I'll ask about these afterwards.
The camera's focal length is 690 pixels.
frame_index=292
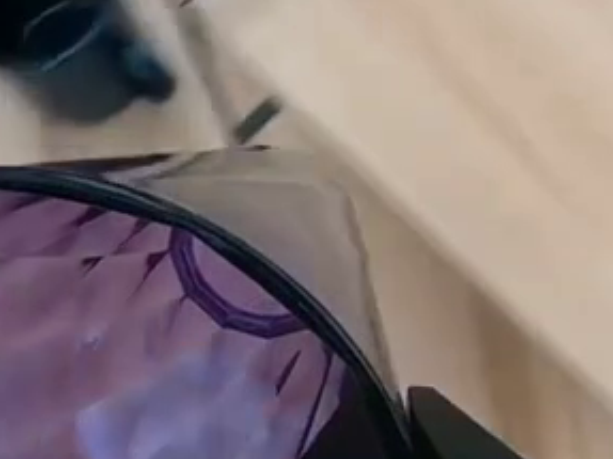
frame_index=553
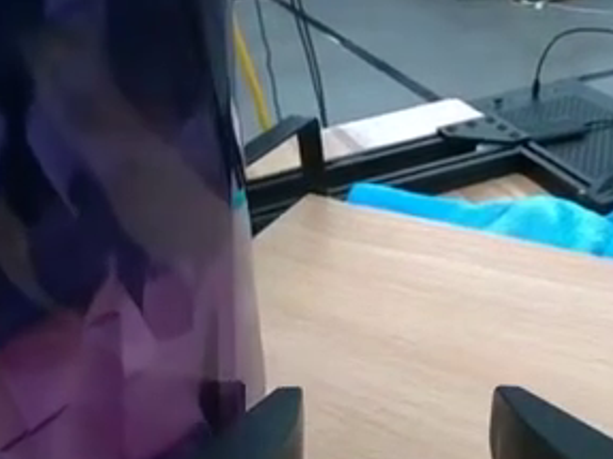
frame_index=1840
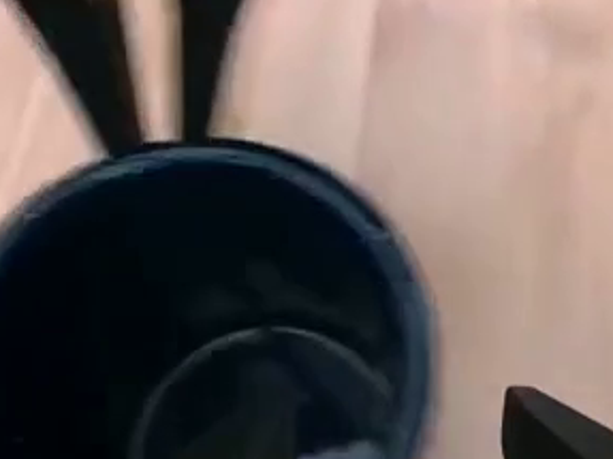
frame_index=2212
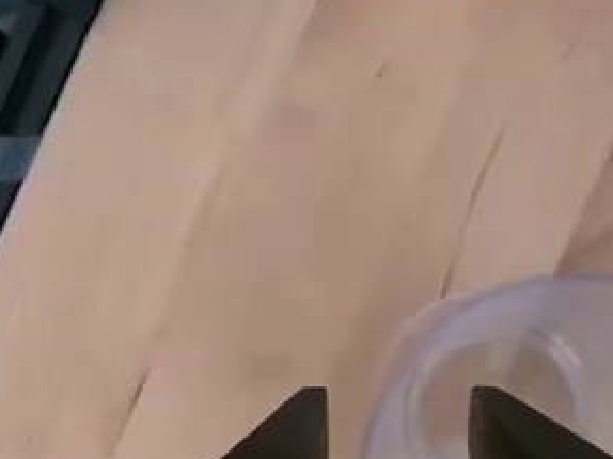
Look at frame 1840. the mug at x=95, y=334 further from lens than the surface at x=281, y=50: no
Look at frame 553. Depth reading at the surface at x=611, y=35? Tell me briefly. 329.6 cm from the camera.
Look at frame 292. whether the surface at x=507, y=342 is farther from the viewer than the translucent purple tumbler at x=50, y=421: yes
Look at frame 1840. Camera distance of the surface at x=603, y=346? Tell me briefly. Approximately 20.2 cm.
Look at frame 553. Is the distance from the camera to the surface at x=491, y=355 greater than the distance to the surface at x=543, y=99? no
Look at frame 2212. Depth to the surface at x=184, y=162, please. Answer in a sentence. The depth is 20.2 cm.
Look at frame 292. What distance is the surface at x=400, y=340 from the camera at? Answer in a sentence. I'd estimate 41.1 cm.
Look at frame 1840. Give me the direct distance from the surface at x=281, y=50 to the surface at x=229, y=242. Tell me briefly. 13.4 cm or so.
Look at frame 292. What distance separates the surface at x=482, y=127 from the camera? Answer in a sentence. It's about 28.7 cm away.
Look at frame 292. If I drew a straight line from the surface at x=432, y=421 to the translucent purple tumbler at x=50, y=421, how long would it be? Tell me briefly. Approximately 8.3 cm.
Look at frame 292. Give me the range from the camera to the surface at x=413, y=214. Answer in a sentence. Its depth is about 28.0 cm.
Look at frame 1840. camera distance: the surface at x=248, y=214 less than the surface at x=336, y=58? yes
